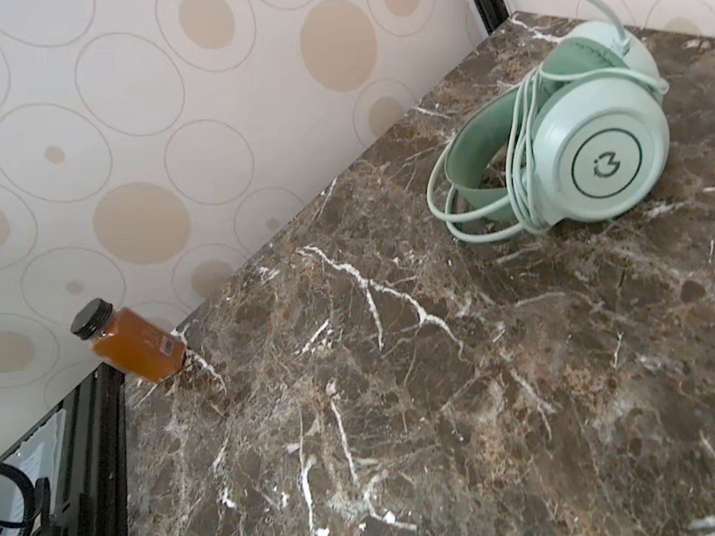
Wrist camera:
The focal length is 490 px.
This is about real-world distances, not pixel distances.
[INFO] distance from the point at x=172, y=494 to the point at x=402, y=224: 13.0 in
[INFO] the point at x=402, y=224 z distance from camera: 21.1 in
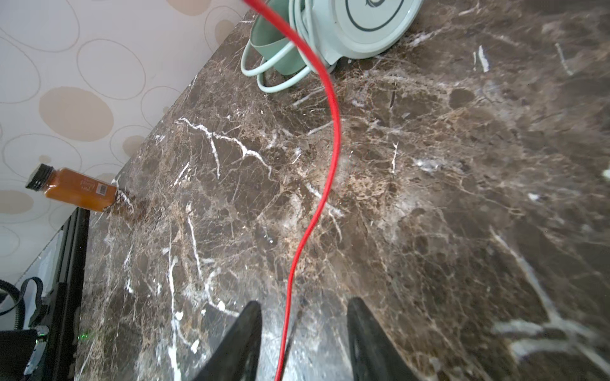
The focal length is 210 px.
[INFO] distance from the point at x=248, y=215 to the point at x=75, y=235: 19.1 in
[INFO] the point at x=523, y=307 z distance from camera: 4.1 in
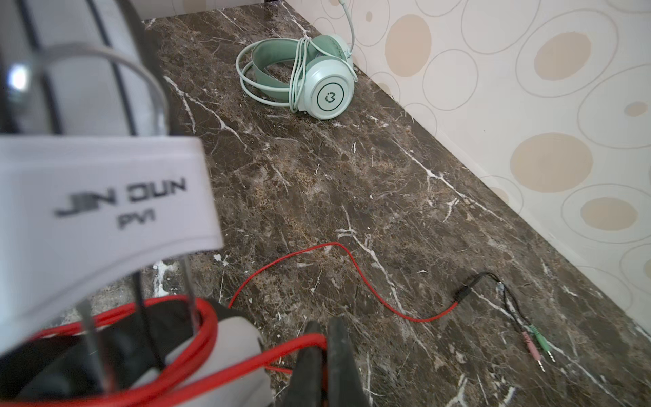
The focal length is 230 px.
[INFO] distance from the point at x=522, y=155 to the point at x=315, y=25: 22.4 in
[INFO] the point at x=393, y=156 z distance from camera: 17.9 in
